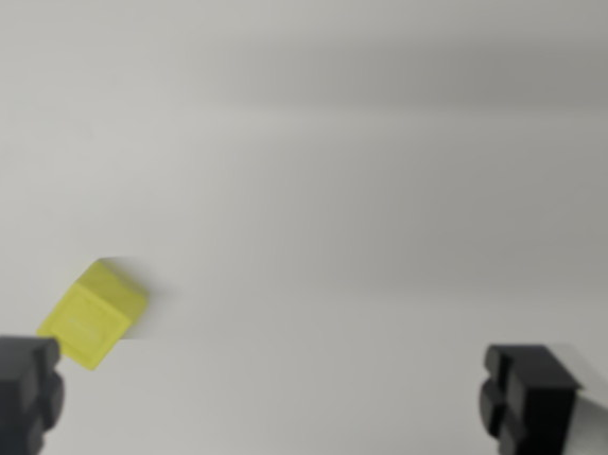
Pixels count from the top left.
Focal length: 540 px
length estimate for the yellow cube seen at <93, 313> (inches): 3.3
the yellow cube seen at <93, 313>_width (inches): 2.2
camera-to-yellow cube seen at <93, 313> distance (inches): 16.4
